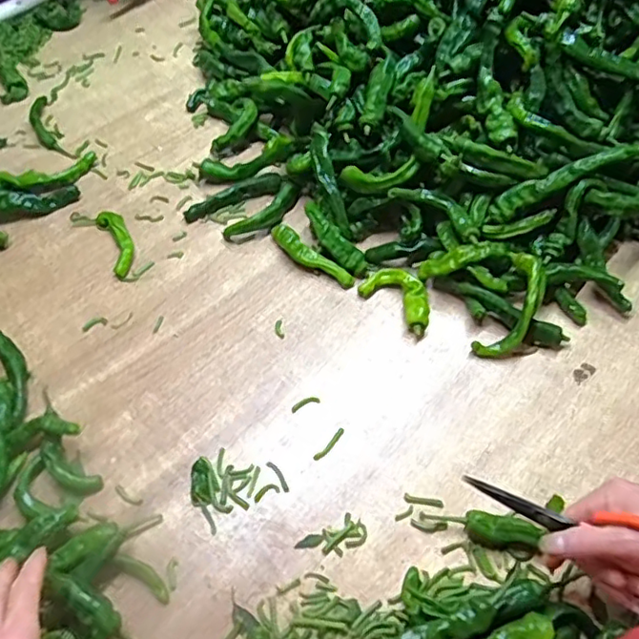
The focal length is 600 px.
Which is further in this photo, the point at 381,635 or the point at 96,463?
the point at 96,463

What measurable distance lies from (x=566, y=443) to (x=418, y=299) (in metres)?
0.20

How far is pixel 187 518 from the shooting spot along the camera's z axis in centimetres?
54.4

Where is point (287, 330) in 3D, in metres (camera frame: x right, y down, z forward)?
(-0.035, 0.012, 0.651)

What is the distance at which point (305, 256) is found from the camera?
68.0 centimetres

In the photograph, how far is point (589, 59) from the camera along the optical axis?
0.64 m

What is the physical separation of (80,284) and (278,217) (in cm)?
24.7

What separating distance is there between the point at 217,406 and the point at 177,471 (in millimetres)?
74

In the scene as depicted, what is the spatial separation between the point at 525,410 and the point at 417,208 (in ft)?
0.80

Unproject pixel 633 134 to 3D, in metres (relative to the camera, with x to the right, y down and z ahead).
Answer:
(0.358, -0.210, 0.686)

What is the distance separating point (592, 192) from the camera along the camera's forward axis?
629 millimetres

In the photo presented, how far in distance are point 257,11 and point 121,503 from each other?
0.69m

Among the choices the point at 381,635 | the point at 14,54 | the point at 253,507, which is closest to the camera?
the point at 381,635

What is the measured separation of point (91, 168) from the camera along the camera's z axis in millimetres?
789

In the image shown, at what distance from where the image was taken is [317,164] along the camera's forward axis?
0.70 metres

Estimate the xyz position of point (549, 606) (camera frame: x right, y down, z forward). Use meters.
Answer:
(0.184, 0.229, 0.486)

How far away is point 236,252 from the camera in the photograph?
2.330ft

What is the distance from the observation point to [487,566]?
52.0cm

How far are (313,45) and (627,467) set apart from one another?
0.59 meters

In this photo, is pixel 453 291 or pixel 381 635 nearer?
pixel 381 635

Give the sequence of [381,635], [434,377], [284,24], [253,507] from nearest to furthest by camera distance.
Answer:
[381,635] < [253,507] < [434,377] < [284,24]

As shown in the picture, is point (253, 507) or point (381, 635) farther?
point (253, 507)

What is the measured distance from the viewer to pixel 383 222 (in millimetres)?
715
